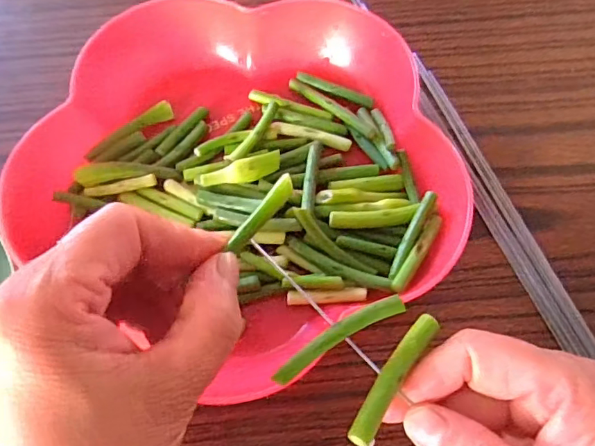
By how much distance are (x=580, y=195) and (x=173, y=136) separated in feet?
0.719

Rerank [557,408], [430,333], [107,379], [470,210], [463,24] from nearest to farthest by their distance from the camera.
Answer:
[107,379], [557,408], [430,333], [470,210], [463,24]

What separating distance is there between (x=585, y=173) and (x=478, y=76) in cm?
8.2

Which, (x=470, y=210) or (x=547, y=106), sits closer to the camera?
(x=470, y=210)

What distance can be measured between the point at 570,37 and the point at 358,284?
0.696 feet

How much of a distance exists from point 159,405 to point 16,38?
0.286m

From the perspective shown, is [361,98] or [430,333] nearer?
[430,333]

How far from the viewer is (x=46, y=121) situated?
0.251 m

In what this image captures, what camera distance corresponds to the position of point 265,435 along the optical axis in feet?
0.749

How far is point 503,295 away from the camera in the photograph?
10.04 inches

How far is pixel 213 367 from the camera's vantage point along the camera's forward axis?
15.5 cm

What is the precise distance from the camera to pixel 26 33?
0.329m

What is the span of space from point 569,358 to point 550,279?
88 mm

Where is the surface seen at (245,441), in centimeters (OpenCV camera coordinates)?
(-2.3, 9.6, 22.8)

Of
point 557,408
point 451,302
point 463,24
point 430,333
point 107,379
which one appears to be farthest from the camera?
point 463,24

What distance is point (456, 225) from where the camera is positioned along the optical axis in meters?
0.234

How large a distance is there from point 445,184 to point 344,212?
4.9 cm

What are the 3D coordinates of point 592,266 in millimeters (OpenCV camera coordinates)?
(146, 21, 261)

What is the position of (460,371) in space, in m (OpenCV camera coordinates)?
(0.056, 0.051, 0.181)

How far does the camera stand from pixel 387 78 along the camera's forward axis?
275 mm

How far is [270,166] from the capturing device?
0.262 m

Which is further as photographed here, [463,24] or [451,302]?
[463,24]

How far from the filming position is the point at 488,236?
0.266m
